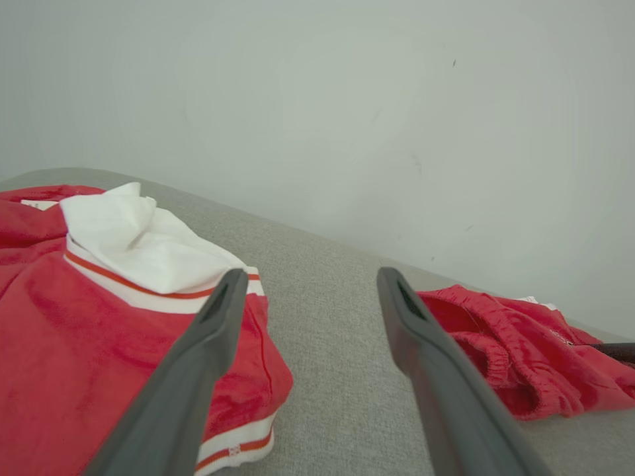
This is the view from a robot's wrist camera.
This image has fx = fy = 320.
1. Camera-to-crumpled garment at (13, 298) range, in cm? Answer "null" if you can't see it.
It's 12.7 cm away.
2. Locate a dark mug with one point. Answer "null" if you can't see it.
null
